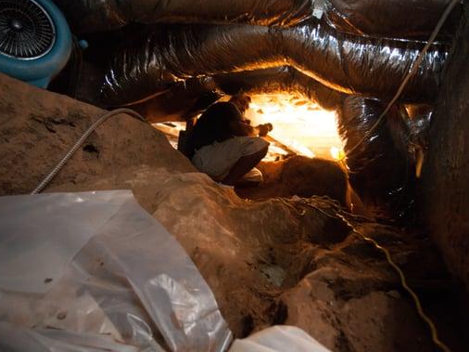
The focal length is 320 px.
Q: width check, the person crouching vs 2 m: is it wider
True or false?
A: False.
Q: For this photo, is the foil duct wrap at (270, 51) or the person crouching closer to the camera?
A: Should be the foil duct wrap.
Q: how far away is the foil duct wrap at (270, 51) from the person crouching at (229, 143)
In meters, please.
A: roughly 1.03 m
